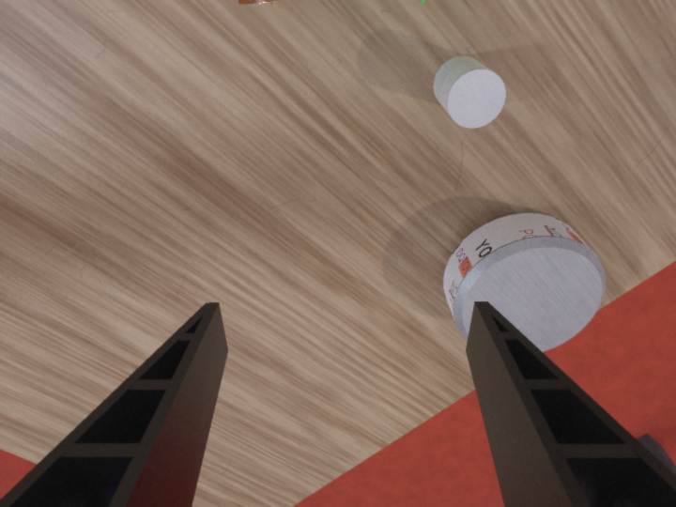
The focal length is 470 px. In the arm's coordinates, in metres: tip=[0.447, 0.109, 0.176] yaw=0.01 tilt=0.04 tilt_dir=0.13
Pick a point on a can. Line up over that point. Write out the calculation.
Can: at (527, 277)
Spot straight below the gripper: (334, 134)
Error right in the image ≈ 0.101 m
Error up in the image ≈ -0.069 m
Image right, in the arm's axes = (cos(yaw), sin(yaw)) = (cos(0.01), sin(0.01)) = (1.000, 0.010)
Image up, in the arm's axes = (-sin(yaw), cos(yaw)) = (-0.010, 1.000)
Move = error right * image right + error up * image up = 0.101 * (1.000, 0.010) + (-0.069) * (-0.010, 1.000) = (0.102, -0.068) m
Goal = tip + move = (0.447, 0.109) + (0.102, -0.068) = (0.549, 0.041) m
Distance to move = sqrt(0.102^2 + (-0.068)^2) = 0.123 m
Already lined up (within 0.02 m)? 0.123 >= 0.02, so no
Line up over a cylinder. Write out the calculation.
Cylinder: at (468, 91)
Spot straight below the gripper: (334, 134)
Error right in the image ≈ 0.057 m
Error up in the image ≈ 0.028 m
Image right, in the arm's axes = (cos(yaw), sin(yaw)) = (cos(0.01), sin(0.01)) = (1.000, 0.010)
Image up, in the arm's axes = (-sin(yaw), cos(yaw)) = (-0.010, 1.000)
Move = error right * image right + error up * image up = 0.057 * (1.000, 0.010) + 0.028 * (-0.010, 1.000) = (0.057, 0.029) m
Goal = tip + move = (0.447, 0.109) + (0.057, 0.029) = (0.504, 0.138) m
Distance to move = sqrt(0.057^2 + 0.029^2) = 0.064 m
Already lined up (within 0.02 m)? 0.064 >= 0.02, so no
